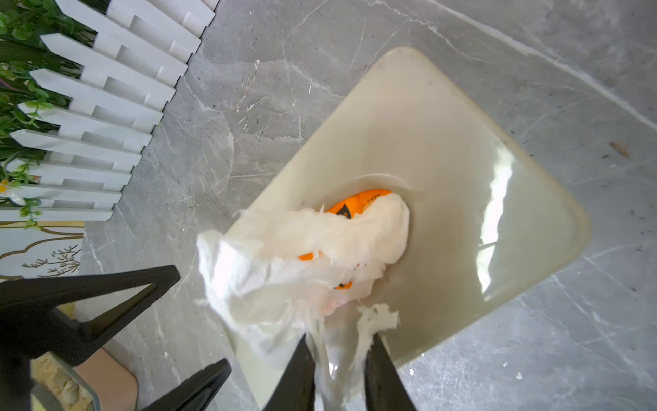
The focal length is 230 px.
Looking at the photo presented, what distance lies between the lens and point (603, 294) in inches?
5.72

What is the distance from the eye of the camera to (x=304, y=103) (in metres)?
0.241

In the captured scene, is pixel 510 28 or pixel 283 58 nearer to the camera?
pixel 510 28

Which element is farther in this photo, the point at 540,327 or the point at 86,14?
the point at 86,14

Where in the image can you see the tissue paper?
(301, 256)

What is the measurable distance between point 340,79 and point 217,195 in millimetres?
193

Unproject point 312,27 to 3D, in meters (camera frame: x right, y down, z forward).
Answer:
(-0.023, -0.173, 0.240)

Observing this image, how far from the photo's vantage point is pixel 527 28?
0.547 feet

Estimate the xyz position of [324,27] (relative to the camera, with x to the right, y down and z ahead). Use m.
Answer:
(-0.011, -0.169, 0.234)

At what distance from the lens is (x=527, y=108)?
0.165 metres

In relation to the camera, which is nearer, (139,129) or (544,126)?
(544,126)

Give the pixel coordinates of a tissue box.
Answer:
(462, 199)

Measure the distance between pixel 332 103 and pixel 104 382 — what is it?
0.475m

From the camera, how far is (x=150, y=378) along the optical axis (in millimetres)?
329

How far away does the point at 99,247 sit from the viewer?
1.308 feet

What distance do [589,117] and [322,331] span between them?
0.685 feet

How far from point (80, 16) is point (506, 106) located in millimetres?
416

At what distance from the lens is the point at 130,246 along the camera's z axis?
0.360m

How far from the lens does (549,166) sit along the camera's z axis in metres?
0.159
